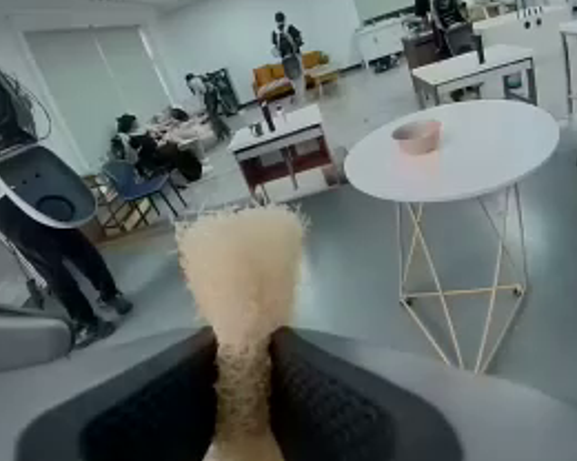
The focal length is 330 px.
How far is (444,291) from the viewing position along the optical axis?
1245 millimetres

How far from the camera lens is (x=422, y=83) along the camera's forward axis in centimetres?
192.6

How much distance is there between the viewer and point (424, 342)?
1.116 metres

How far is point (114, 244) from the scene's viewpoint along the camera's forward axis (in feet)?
9.412

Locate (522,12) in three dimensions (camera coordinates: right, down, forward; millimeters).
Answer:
(3179, -2691, 3410)

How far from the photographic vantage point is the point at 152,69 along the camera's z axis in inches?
220.84

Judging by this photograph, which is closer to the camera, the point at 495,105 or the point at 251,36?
the point at 495,105

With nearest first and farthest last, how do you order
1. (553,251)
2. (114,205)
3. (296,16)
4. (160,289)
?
1. (553,251)
2. (160,289)
3. (114,205)
4. (296,16)

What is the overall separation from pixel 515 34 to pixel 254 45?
4328 millimetres

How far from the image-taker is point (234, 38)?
18.089 feet

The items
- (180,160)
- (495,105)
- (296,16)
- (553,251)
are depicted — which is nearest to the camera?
(495,105)

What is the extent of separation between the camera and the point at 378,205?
184.5 centimetres

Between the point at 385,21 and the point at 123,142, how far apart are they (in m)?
5.097

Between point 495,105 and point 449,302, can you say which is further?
point 449,302

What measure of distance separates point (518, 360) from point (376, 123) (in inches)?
124.81

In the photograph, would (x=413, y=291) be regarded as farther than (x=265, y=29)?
No

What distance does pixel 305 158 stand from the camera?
7.443ft

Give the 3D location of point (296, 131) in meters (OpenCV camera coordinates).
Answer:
(0.051, -0.570, 1.893)

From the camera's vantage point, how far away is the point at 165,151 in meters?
3.792

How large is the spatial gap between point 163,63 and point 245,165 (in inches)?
194.07

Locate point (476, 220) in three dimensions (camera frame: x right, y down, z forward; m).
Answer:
(0.866, -0.025, 1.482)

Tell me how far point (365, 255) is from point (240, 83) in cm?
537.9

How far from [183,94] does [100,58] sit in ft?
6.472
